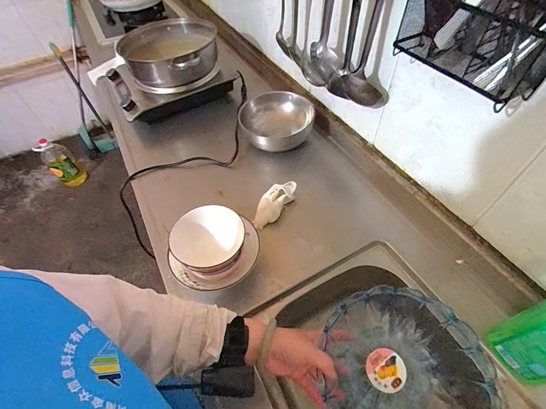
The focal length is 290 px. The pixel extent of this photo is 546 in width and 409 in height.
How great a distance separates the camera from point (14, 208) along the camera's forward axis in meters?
1.77

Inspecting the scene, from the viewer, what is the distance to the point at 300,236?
65.7 cm

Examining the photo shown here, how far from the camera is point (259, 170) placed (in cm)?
81.1

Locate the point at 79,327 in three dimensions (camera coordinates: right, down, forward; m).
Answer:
(-0.161, 0.102, 0.239)

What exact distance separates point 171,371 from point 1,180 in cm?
217.0

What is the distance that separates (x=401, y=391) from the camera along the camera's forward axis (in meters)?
0.47

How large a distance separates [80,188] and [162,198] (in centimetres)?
136.0

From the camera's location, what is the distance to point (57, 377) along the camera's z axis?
0.662 ft

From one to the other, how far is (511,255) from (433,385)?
277 millimetres

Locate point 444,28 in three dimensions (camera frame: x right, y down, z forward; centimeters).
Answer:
(24.1, -24.7, 40.3)

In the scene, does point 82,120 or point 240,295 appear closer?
point 240,295

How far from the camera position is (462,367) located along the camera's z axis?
1.431 feet

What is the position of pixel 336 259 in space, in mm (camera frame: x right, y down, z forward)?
(139, 120, 628)

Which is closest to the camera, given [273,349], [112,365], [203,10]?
[112,365]

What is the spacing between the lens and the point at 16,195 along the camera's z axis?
69.98 inches

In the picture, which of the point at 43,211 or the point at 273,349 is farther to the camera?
the point at 43,211

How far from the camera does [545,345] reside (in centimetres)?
40.2

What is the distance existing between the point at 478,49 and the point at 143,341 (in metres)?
0.57

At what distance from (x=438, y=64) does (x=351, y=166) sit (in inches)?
13.84

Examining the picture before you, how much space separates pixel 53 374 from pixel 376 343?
1.570ft

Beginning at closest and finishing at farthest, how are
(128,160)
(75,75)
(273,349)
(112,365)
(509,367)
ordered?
(112,365) < (273,349) < (509,367) < (128,160) < (75,75)

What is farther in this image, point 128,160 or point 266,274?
point 128,160

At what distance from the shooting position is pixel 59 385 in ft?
0.65
